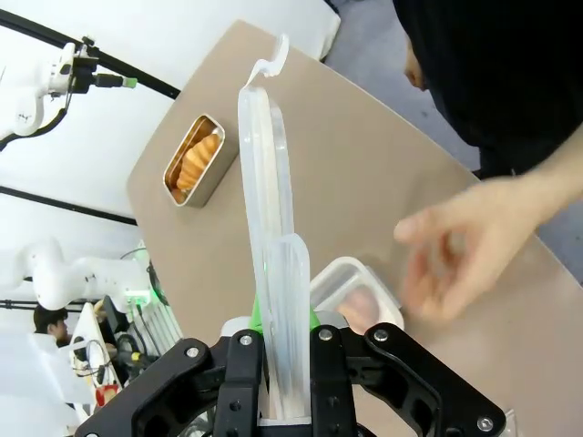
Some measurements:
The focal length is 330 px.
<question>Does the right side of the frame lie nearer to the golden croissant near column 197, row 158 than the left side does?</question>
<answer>no</answer>
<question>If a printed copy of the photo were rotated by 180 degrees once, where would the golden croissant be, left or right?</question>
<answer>right</answer>
